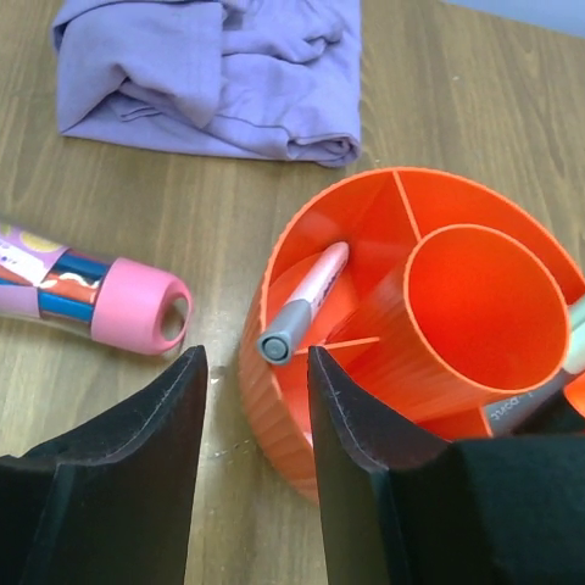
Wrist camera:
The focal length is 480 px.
Determine how far the end effector tips are from the orange tub at pixel [440, 246].
=> roughly 8.3 cm
